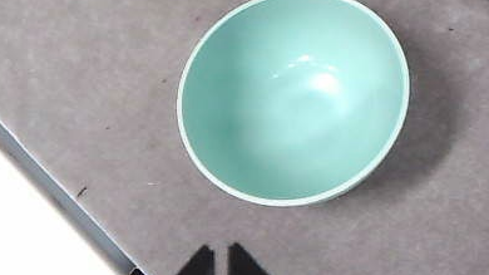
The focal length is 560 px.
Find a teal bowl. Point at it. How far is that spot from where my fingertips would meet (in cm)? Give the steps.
Where the fingertips would meet: pixel (222, 263), depth ≈ 12.3 cm
Teal bowl: pixel (295, 97), depth ≈ 33.9 cm
Forward = object depth - fingertip depth = 33.9 - 12.3 = 21.6 cm
Right of the fingertips ≈ 4.5 cm
Down from the fingertips ≈ -4.8 cm
Total distance = √(forward² + right² + down²) = √(21.6² + 4.5² + (-4.8)²) = 22.6 cm
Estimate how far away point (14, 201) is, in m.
0.384
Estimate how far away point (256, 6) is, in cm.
30.5
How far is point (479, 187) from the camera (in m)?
0.298
